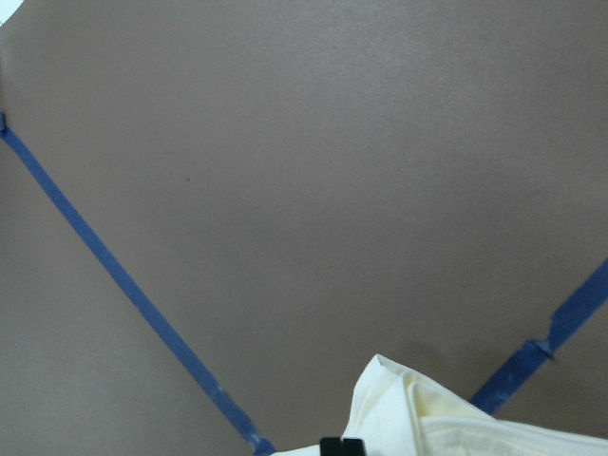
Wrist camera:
Query: Guess how far point (239,236) is from the lens.
Result: about 23.9 centimetres
Query: Depth of point (455,192) from the viewer?
Result: about 19.6 centimetres
Query: I want to know how far point (408,239) is from the camera.
Result: about 20.3 centimetres
Query: how far is point (408,239) from point (239,236) in real life
Result: about 9.1 centimetres
Query: Between point (562,61) and point (211,238), what's closest to the camera?
Result: point (562,61)
